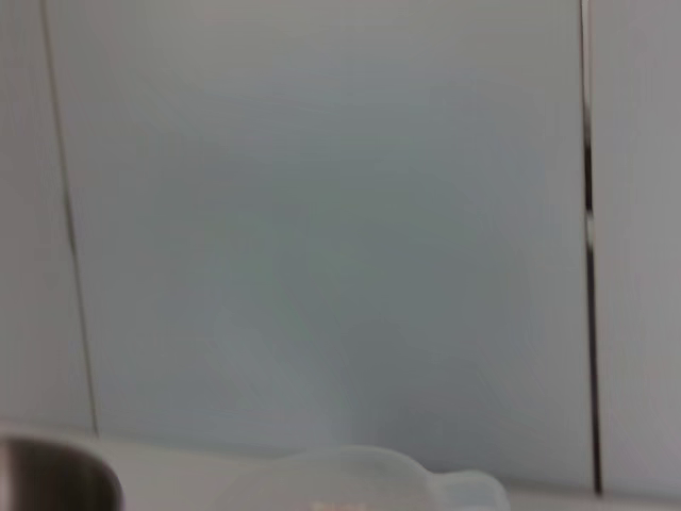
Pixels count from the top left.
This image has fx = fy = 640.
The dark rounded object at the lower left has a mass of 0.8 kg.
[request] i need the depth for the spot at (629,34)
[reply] 35.1 cm
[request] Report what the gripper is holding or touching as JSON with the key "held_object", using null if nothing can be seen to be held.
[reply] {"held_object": null}
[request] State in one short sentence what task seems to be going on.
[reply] The task isn't clear, as the view is mostly a plain grey panel.
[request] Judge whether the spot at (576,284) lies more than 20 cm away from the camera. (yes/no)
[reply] yes
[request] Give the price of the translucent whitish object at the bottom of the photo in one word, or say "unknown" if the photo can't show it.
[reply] Unknown
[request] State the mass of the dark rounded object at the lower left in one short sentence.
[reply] The dark rounded object has a mass of 0.8 kg.
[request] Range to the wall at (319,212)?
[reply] 43.5 cm
